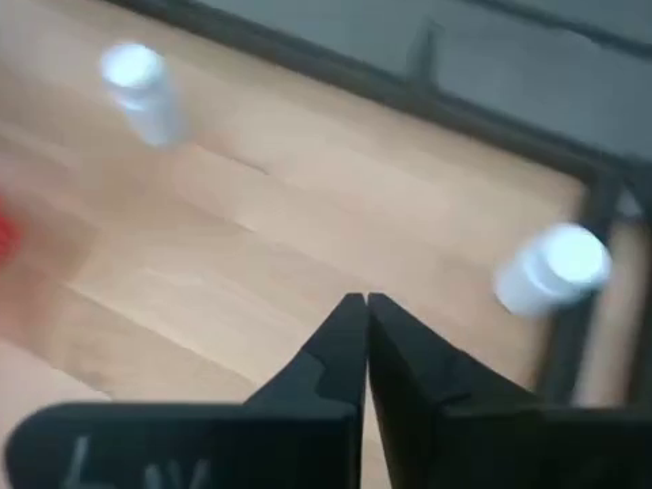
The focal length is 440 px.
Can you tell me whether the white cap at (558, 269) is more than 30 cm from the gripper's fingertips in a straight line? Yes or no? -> no
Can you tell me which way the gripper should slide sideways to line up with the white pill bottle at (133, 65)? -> left
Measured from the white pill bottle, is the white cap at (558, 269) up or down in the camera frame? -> down
